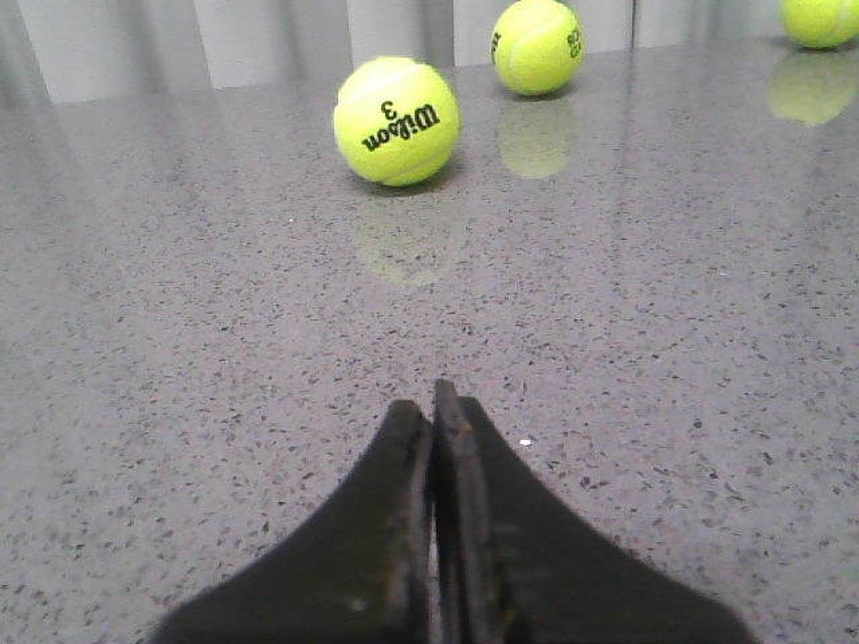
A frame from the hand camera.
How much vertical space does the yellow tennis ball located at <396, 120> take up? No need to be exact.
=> 6 cm
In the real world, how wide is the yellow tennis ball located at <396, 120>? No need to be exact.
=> 7 cm
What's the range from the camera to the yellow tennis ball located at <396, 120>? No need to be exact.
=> 33 cm
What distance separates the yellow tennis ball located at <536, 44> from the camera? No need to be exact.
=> 46 cm
